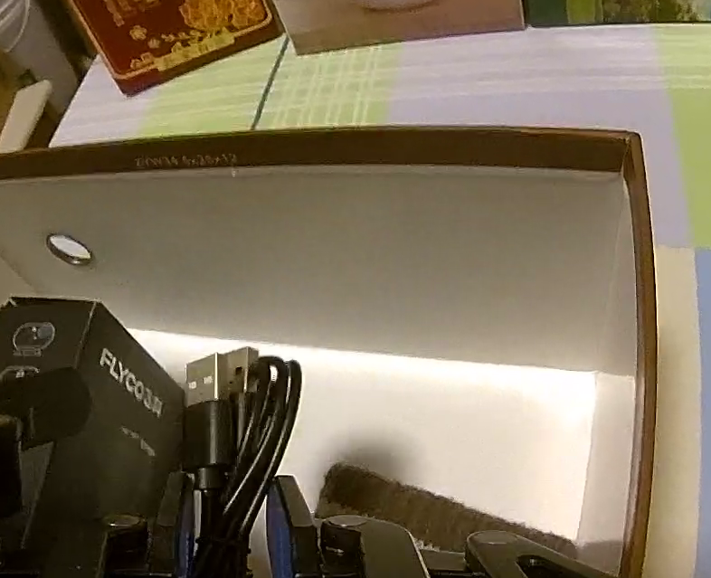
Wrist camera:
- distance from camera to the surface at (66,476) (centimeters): 18.4
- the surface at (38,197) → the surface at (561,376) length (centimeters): 19.6
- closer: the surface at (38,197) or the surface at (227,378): surface at (227,378)
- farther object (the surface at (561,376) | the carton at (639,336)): surface at (561,376)
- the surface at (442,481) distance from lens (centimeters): 22.7
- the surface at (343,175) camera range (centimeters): 17.6
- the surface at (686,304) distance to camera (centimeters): 24.4
